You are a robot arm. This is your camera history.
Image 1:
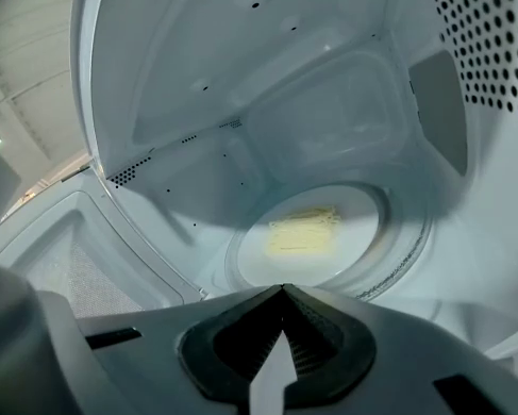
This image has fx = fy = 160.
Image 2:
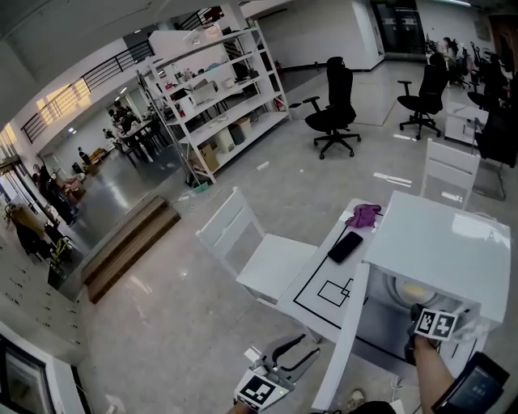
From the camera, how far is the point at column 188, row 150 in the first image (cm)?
Around 25.8 centimeters
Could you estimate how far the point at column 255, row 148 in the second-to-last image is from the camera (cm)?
Around 35.1 centimeters
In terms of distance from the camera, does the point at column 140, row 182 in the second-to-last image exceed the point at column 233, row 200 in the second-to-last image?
No
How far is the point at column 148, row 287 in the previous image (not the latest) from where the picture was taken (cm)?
Around 17.9 centimeters
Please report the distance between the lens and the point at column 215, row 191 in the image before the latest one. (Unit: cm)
Around 28.5 centimeters
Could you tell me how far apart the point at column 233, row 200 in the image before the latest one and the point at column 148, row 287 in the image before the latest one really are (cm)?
Around 19.8 centimeters
